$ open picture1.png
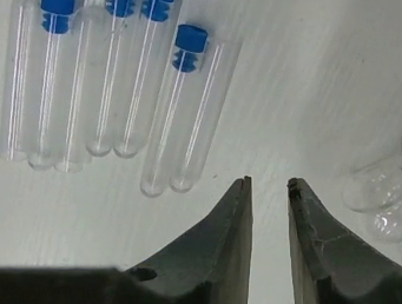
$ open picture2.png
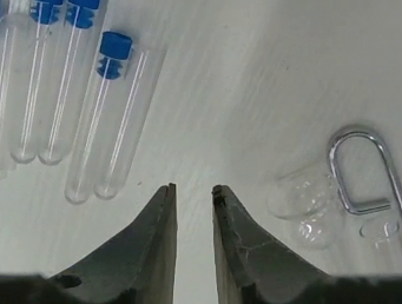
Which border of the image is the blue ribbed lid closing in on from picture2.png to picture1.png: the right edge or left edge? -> right edge
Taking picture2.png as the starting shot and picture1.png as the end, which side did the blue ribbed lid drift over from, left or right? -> left
